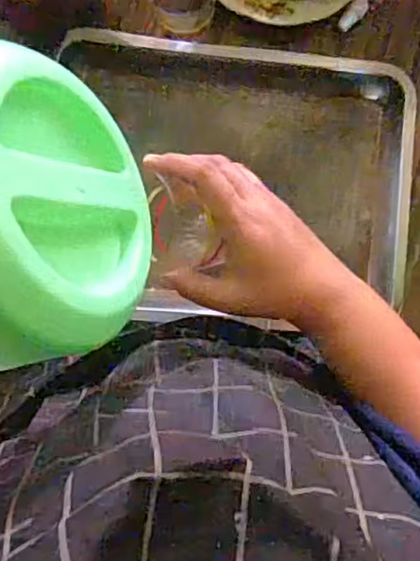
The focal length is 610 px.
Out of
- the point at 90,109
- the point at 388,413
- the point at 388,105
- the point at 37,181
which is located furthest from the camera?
the point at 388,105

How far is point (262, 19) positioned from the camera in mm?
634

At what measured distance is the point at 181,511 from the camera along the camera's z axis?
0.796 feet

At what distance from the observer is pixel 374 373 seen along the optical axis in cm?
38.0

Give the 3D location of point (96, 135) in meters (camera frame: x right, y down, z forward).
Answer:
(-0.062, -0.079, 0.335)

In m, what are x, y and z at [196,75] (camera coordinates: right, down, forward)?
(-0.016, -0.225, 0.659)

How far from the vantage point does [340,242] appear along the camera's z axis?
66.6 cm

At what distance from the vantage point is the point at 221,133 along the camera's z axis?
0.679 meters

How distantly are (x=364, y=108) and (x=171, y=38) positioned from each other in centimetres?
22.3

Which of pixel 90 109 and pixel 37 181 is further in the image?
pixel 90 109

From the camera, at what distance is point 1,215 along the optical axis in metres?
0.257

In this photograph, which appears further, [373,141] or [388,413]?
[373,141]

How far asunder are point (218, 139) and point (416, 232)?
0.246 m

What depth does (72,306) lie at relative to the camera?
286mm

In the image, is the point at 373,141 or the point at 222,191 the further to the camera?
the point at 373,141

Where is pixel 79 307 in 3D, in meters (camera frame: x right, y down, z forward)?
(-0.058, 0.011, 0.290)

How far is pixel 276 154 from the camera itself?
0.678 metres

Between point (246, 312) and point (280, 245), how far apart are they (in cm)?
4.9

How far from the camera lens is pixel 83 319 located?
0.295 metres

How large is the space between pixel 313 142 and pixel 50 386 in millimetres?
424

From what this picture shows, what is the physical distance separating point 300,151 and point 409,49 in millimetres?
166

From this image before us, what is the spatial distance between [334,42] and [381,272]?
0.841ft

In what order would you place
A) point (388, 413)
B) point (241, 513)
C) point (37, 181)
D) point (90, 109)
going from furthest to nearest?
point (388, 413)
point (90, 109)
point (37, 181)
point (241, 513)
